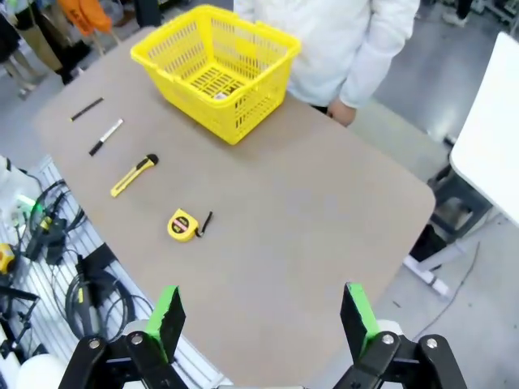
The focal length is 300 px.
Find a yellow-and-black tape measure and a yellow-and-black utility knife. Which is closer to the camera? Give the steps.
Yellow-and-black tape measure: at (185, 224), depth ≈ 59.4 cm
Yellow-and-black utility knife: at (134, 174), depth ≈ 66.8 cm
Comparison: 59.4 < 66.8
Closer: yellow-and-black tape measure
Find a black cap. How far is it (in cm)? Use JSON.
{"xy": [107, 135], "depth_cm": 73.5}
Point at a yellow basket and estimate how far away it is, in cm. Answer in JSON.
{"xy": [215, 68], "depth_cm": 80.8}
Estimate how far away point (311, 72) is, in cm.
74.5
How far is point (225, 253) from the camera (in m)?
0.583
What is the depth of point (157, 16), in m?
2.185
